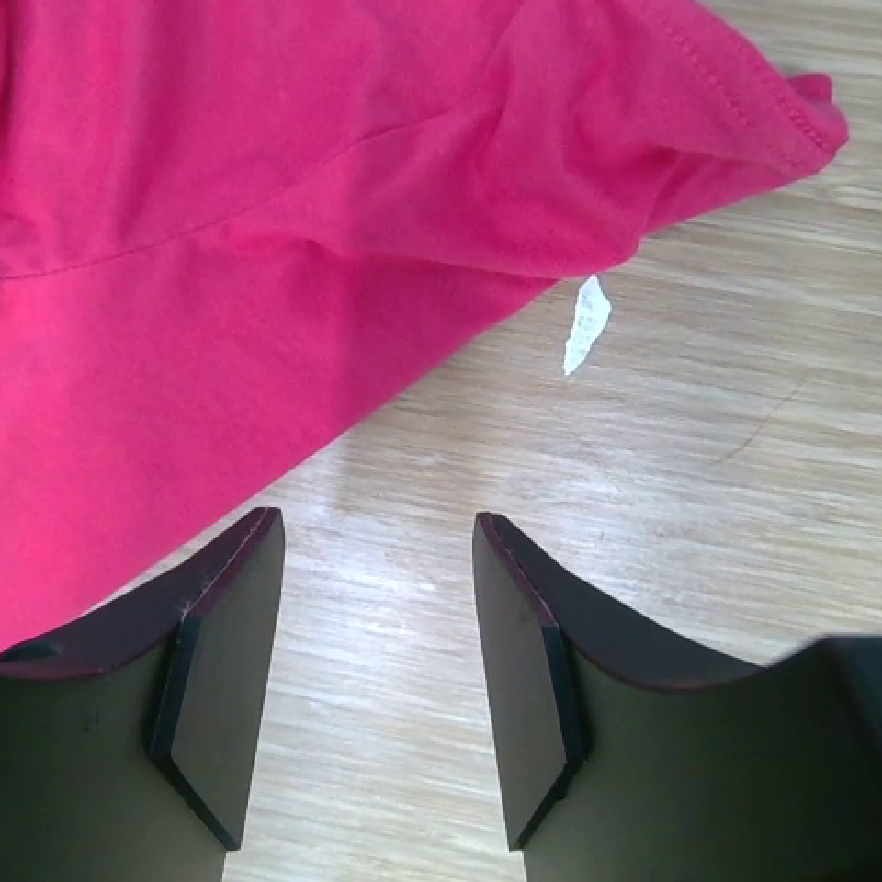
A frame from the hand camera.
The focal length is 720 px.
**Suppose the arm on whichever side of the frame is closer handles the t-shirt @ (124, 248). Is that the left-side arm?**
yes

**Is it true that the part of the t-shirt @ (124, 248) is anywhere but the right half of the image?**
yes

